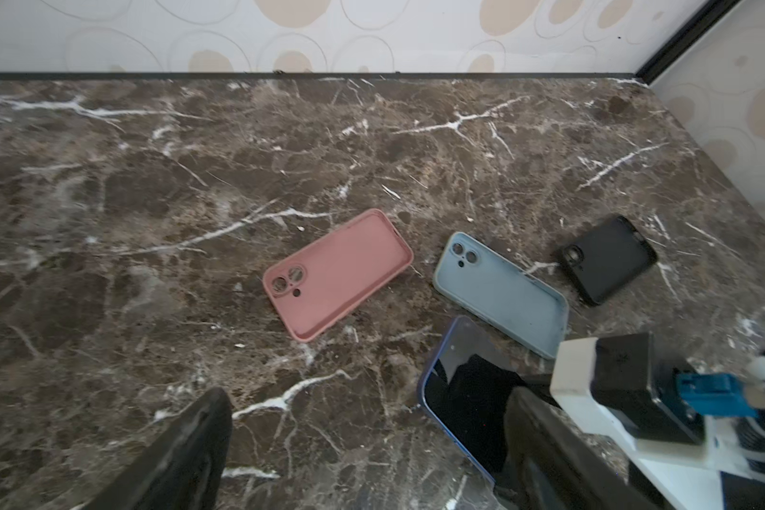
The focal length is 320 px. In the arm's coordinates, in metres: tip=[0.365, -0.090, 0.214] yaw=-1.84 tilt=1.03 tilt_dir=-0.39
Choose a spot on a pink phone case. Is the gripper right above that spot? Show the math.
Pink phone case: at (319, 283)
Going straight down, the gripper lands at: (317, 427)
Error right in the image ~ -0.006 m
Error up in the image ~ 0.113 m
Image right, in the arm's axes = (cos(yaw), sin(yaw)) = (cos(-1.84), sin(-1.84)) = (-0.266, -0.964)
Image up, in the arm's axes = (-sin(yaw), cos(yaw)) = (0.964, -0.266)
Move = error right * image right + error up * image up = -0.006 * (-0.266, -0.964) + 0.113 * (0.964, -0.266) = (0.111, -0.024) m
New position = tip + move = (0.365, -0.090) + (0.111, -0.024) = (0.476, -0.114) m
Length of the move = sqrt(0.111**2 + (-0.024)**2) = 0.114 m
Lined up (within 0.02 m)? 0.114 >= 0.02, so no
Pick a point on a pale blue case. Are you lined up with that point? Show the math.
Pale blue case: at (488, 285)
Going straight down, the gripper lands at: (317, 427)
Error right in the image ~ 0.181 m
Error up in the image ~ 0.125 m
Image right, in the arm's axes = (cos(yaw), sin(yaw)) = (cos(-1.84), sin(-1.84)) = (-0.266, -0.964)
Image up, in the arm's axes = (-sin(yaw), cos(yaw)) = (0.964, -0.266)
Move = error right * image right + error up * image up = 0.181 * (-0.266, -0.964) + 0.125 * (0.964, -0.266) = (0.072, -0.208) m
New position = tip + move = (0.365, -0.090) + (0.072, -0.208) = (0.437, -0.298) m
Length of the move = sqrt(0.072**2 + (-0.208)**2) = 0.220 m
Lined up (within 0.02 m)? 0.220 >= 0.02, so no
